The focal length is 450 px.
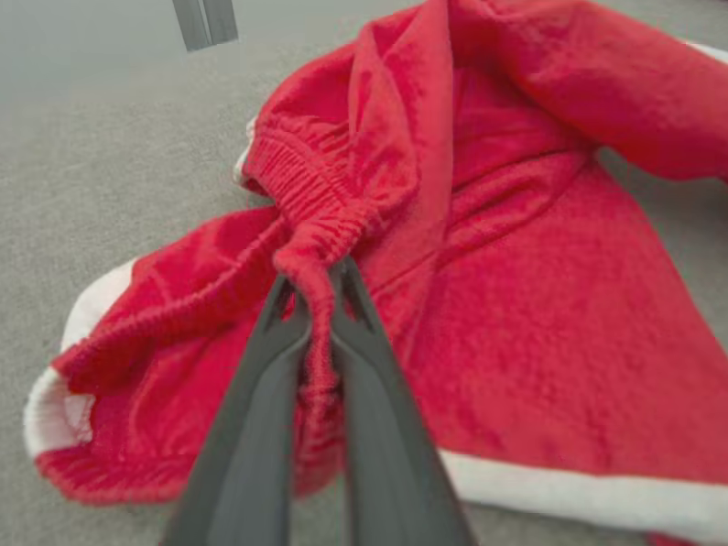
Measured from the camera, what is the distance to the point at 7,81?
0.453 meters

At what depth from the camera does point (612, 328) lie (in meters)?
0.146

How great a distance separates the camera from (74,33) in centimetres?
46.1

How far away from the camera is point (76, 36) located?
1.522ft

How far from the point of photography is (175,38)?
0.525 metres

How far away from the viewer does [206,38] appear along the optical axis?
0.545 m

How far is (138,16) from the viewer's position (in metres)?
0.486
